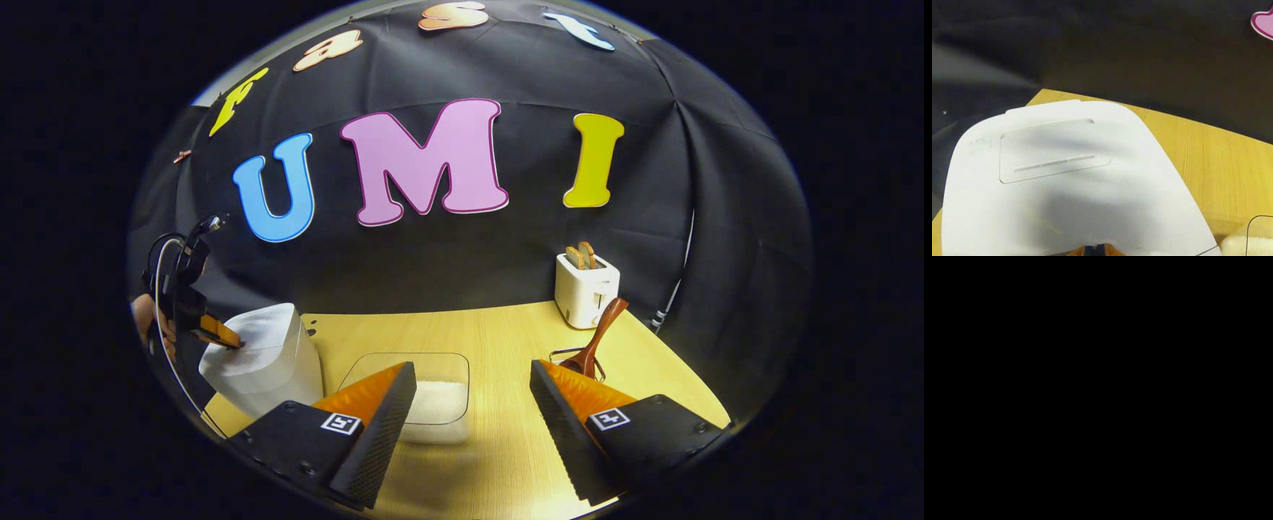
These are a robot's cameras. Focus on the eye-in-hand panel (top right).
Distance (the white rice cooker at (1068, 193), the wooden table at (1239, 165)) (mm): 472
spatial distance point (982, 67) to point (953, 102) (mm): 153
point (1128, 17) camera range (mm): 339
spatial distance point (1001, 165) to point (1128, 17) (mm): 330
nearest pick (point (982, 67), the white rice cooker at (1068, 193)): white rice cooker at (1068, 193)
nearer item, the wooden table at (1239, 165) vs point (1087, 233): point (1087, 233)
